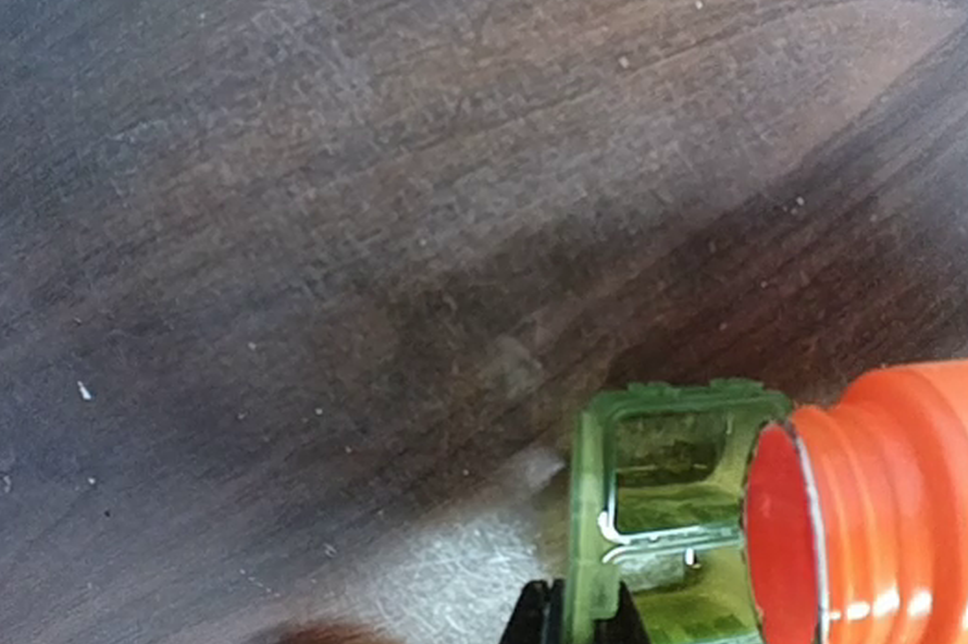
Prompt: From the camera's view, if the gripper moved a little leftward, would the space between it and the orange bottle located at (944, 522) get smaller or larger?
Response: larger

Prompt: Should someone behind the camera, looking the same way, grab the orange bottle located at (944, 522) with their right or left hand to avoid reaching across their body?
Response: right

